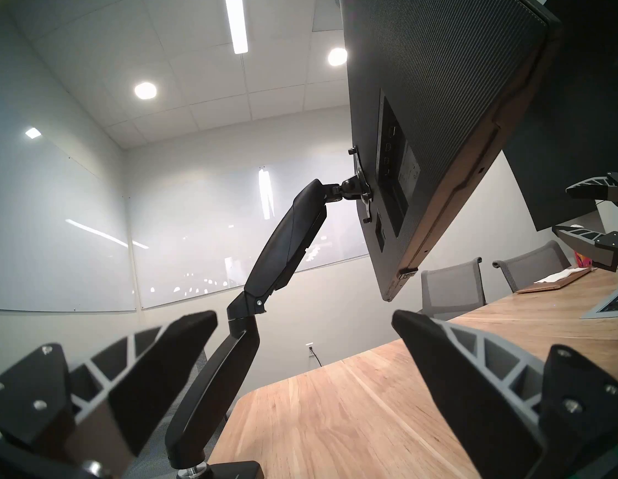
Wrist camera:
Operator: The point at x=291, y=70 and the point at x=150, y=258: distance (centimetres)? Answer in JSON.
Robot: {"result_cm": 230}
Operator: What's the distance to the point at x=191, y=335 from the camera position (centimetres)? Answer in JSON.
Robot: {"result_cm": 9}
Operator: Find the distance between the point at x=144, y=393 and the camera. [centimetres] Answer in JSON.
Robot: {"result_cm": 7}
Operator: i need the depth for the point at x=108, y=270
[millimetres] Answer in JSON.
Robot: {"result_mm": 2081}
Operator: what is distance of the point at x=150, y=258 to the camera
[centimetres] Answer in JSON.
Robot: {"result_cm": 257}
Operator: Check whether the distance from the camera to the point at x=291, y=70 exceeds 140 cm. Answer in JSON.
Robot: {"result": true}
